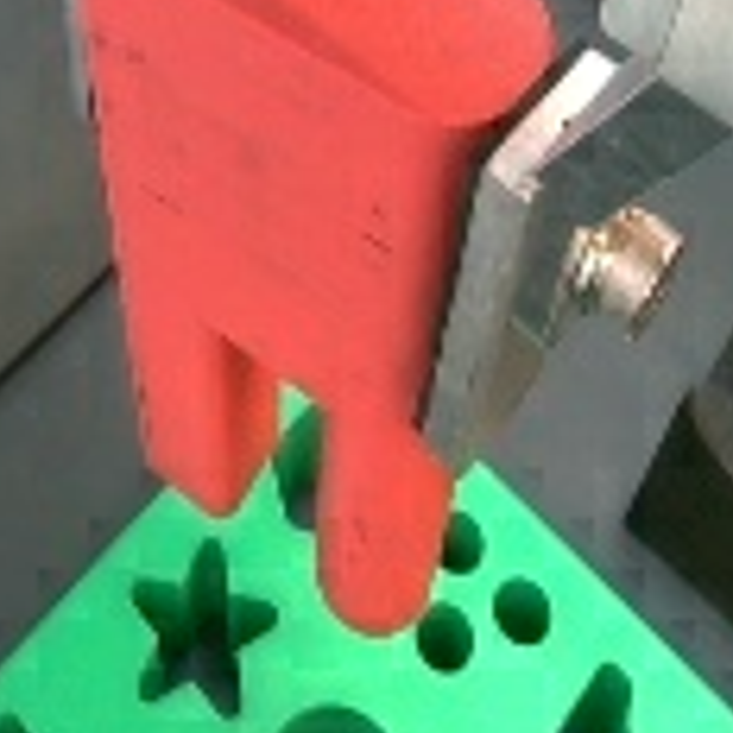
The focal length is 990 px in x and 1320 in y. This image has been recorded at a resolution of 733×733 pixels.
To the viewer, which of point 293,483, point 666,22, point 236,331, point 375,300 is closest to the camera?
point 666,22

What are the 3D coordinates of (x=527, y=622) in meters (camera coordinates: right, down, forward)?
(0.063, 0.077, 0.405)

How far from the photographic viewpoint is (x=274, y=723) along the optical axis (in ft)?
1.153

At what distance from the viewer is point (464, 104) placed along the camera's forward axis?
118 mm

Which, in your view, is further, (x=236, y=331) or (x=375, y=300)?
(x=236, y=331)

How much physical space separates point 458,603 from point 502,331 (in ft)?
0.860

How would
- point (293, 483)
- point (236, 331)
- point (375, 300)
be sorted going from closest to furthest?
point (375, 300), point (236, 331), point (293, 483)

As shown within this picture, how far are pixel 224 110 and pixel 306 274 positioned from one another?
0.022 meters

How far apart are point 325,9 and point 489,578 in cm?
28.8

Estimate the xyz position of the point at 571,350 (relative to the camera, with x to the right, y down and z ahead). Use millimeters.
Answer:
(99, -5, 508)

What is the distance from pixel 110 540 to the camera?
0.433 metres

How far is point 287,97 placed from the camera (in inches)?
4.96

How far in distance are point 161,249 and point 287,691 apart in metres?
0.222

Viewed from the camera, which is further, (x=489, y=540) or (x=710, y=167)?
(x=710, y=167)

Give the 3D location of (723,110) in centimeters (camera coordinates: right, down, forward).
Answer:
(3.4, -1.9, 10.3)

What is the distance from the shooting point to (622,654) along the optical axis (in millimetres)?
381

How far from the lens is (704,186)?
0.570 meters

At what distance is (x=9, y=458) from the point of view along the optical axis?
44.6cm

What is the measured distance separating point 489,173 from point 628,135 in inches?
0.58

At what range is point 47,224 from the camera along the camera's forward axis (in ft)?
1.580

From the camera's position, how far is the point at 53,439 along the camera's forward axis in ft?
1.490

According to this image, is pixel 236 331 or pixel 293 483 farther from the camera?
pixel 293 483

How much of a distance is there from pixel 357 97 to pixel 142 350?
79 mm
